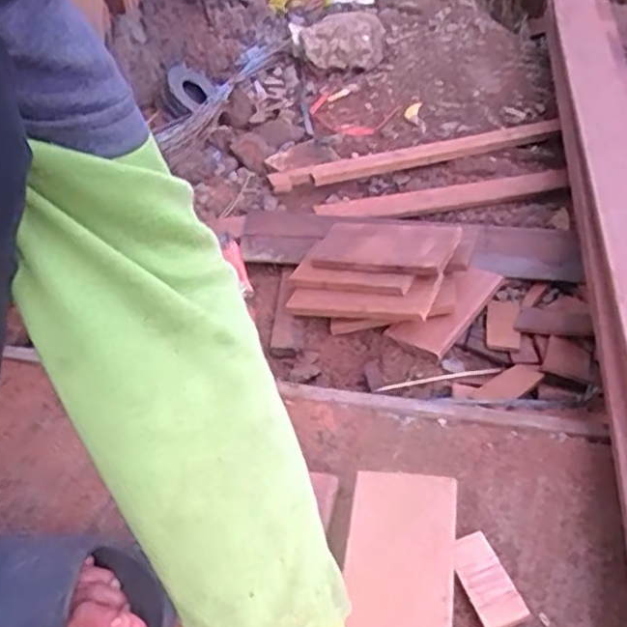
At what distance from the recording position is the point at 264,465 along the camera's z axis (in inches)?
11.87

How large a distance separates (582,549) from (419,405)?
0.165 metres

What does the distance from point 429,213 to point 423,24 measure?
571mm

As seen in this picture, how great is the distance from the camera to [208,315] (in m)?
0.290

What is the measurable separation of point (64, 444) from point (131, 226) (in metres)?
0.344

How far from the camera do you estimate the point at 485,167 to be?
91.3 cm

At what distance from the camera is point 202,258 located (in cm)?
29.9

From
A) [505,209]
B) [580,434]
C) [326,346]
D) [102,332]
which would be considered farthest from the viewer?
[505,209]

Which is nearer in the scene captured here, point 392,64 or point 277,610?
point 277,610

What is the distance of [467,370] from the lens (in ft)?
2.222

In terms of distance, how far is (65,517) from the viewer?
0.525 m

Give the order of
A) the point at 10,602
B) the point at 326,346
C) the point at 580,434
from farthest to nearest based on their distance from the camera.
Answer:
the point at 326,346, the point at 580,434, the point at 10,602

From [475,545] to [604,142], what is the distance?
18.29 inches

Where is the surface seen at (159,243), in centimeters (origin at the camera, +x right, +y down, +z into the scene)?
(-5.9, -2.6, 28.3)

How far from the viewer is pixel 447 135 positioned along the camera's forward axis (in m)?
0.965

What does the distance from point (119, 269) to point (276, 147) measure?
2.388 feet

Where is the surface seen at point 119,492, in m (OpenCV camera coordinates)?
(-0.077, 0.072, 0.290)

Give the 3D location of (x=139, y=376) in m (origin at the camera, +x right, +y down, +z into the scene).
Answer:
(-0.066, 0.024, 0.280)

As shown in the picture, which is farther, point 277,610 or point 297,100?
point 297,100

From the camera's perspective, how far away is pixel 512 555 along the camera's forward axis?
47.5cm

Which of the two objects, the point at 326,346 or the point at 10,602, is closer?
the point at 10,602

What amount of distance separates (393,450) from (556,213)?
421mm

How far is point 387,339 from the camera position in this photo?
2.286ft
